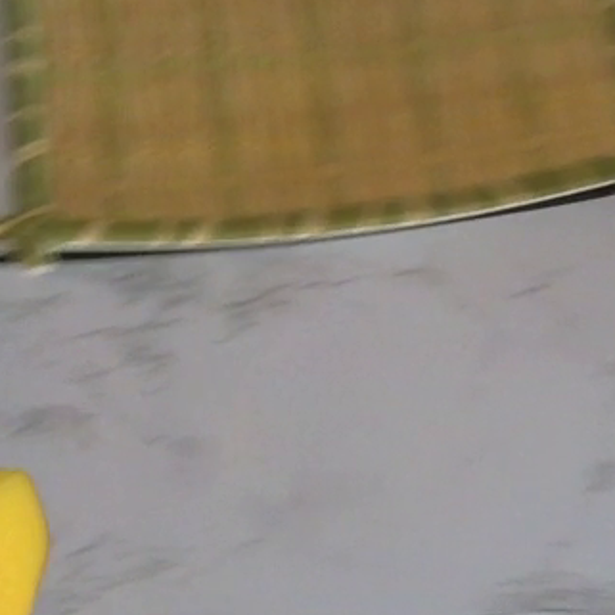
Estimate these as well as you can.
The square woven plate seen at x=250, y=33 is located 8 in from the end effector's fingertips.
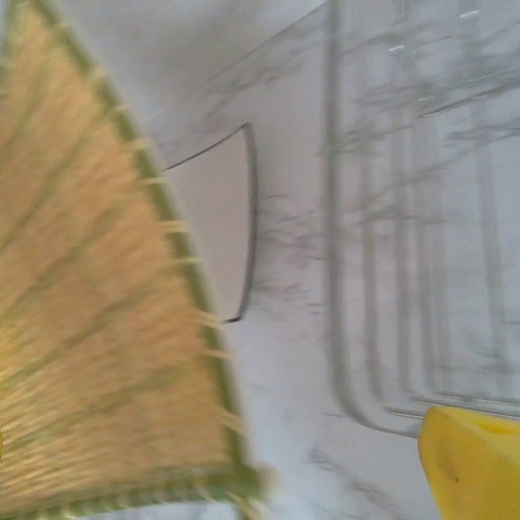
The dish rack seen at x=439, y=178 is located 12 in from the end effector's fingertips.
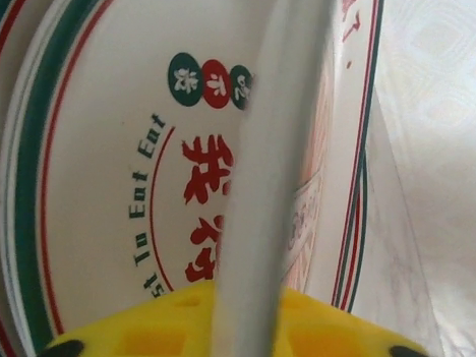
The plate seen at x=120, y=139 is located 2 in from the end effector's fingertips.
